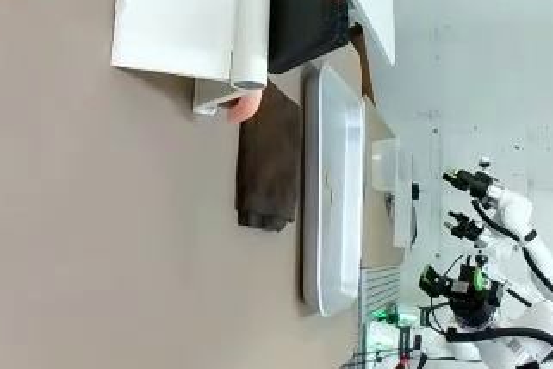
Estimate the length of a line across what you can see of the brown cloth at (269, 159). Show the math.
True span: about 16.1 cm
Endpoints: (265, 228), (274, 87)
Apparent span = sqrt((274 - 265)^2 + (228 - 87)^2) = 141 px
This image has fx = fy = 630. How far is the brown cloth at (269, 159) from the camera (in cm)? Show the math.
Distance from the camera = focal length * true span / apparent span = 630 * 16.1 / 141 = 71.9 cm
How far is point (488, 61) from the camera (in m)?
3.709
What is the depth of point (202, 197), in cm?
54.9
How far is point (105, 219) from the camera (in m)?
0.406
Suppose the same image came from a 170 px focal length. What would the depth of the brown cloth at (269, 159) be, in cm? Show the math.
Distance from the camera = focal length * true span / apparent span = 170 * 16.1 / 141 = 19.4 cm
